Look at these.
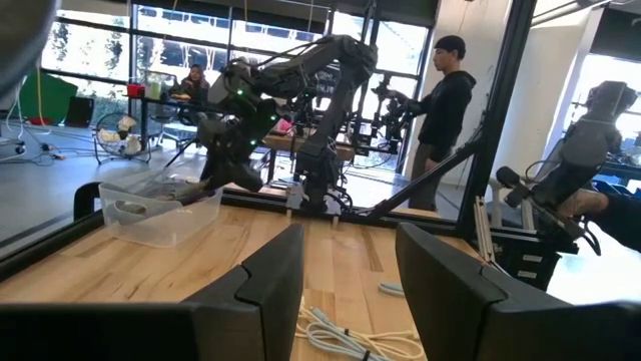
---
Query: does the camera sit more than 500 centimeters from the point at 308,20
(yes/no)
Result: no
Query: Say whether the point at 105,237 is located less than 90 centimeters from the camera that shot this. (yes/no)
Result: yes
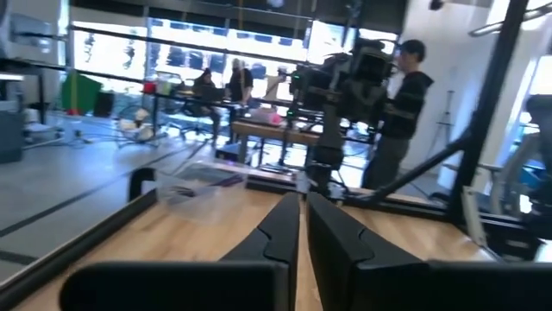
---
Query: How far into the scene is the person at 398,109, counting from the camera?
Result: 45 centimeters from the camera.
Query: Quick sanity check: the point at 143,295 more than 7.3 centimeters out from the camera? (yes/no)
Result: no
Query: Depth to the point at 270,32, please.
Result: Somewhere near 390 centimeters.
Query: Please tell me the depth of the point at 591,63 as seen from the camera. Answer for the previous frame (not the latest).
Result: It's 357 centimeters away.
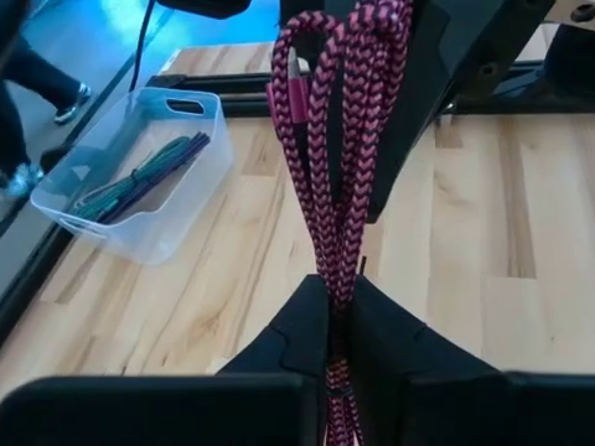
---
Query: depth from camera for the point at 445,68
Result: 9 centimeters.
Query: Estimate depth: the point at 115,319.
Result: It's roughly 39 centimeters from the lens.
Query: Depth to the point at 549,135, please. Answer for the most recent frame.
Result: That's 43 centimeters.
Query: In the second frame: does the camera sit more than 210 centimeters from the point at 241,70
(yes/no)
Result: yes
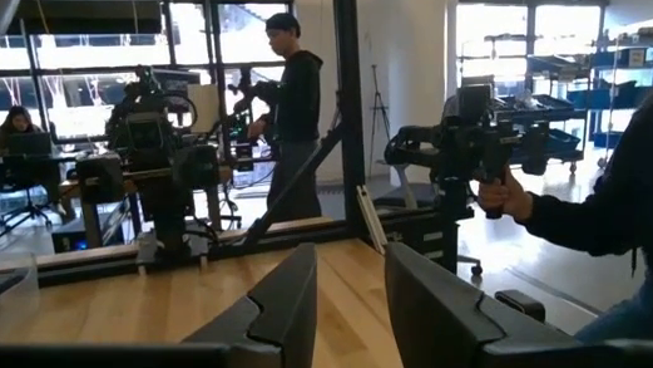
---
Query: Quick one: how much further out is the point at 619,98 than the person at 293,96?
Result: Approximately 241 centimeters.
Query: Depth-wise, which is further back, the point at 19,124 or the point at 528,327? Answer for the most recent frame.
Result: Looks like the point at 19,124.
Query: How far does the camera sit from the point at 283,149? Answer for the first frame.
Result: Somewhere near 197 centimeters.
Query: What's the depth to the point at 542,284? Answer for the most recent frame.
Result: I'd say 240 centimeters.
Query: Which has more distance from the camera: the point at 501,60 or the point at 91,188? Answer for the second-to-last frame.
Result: The point at 91,188, it's more distant.
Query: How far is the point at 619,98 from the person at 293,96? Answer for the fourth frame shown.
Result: Close to 423 centimeters.
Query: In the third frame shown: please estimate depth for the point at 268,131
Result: Estimated at 52 centimeters.
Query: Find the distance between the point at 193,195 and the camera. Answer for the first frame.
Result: 59 centimeters from the camera.
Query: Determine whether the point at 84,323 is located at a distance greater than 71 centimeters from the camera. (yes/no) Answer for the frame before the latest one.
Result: no
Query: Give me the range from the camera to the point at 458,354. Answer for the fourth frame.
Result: 6 centimeters or so.
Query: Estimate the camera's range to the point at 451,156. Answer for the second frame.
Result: That's 71 centimeters.
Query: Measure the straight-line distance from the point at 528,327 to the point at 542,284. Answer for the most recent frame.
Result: It comes to 271 centimeters.
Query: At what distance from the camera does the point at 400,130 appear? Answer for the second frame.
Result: About 45 centimeters.
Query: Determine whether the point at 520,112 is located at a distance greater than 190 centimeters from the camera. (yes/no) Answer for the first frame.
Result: yes
